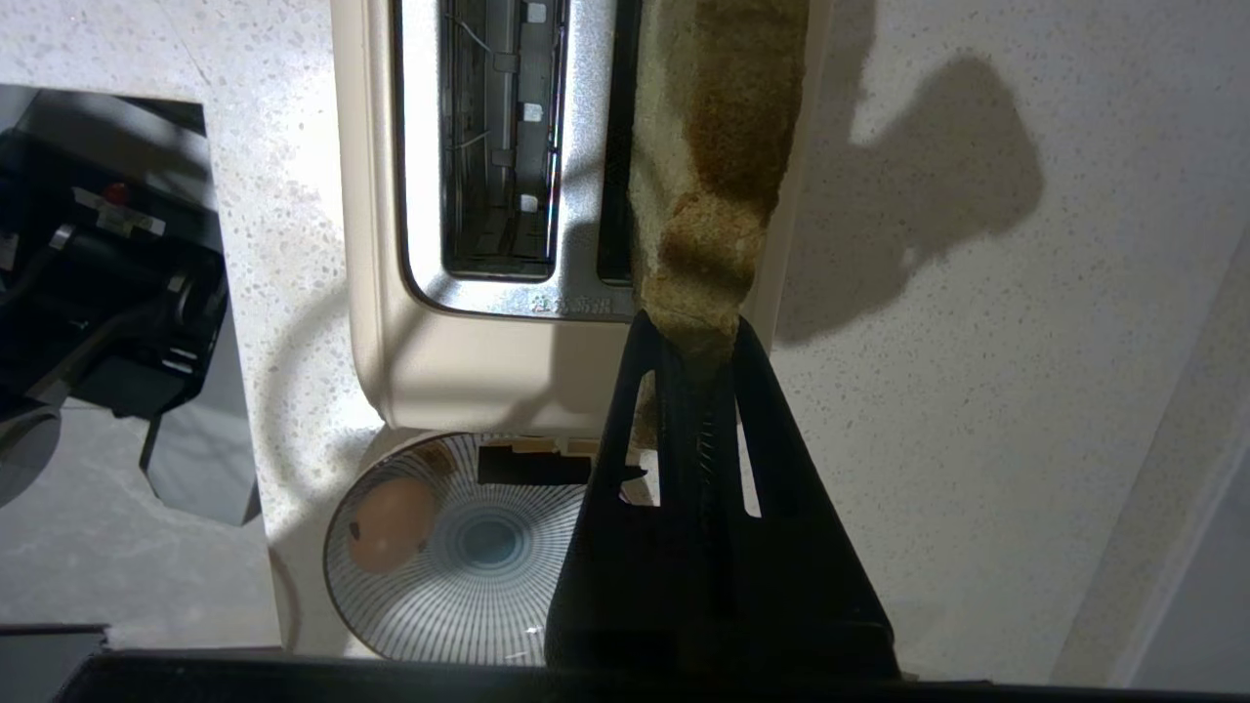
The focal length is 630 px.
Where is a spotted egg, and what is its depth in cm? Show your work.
Location: (391, 522)
Edges: (372, 572), (411, 478)
Apparent size = √((411 − 372)² + (572 − 478)²) = 102 px
Actual size ≈ 5.4 cm
Distance from the camera = focal length × actual size ÷ apparent size = 630 × 5.4 ÷ 102 = 33.4 cm
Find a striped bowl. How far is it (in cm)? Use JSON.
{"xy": [460, 605], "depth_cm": 37.8}
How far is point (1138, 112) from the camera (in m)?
0.352
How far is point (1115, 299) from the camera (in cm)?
39.3
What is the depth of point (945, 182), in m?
0.354
